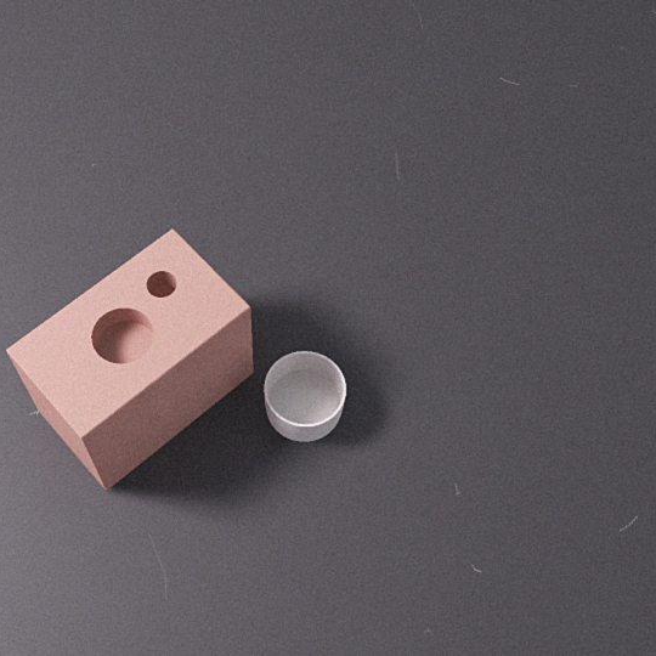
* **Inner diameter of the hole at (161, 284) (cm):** 1.4
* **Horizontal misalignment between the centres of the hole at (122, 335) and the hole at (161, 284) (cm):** 3.0
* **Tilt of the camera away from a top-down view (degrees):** 27
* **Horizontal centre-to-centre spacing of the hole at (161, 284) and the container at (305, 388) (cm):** 7.1
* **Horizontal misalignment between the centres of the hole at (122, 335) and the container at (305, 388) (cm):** 8.0
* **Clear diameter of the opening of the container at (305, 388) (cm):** 3.7
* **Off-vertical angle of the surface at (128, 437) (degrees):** 0
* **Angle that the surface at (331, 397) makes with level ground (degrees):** 1
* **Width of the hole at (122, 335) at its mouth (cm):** 2.7
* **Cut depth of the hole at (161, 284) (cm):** 1.3
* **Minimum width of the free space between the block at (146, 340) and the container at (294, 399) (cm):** 1.2
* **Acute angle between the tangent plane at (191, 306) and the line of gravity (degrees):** 90
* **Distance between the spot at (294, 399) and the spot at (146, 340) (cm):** 8.6
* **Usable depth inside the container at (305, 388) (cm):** 1.8
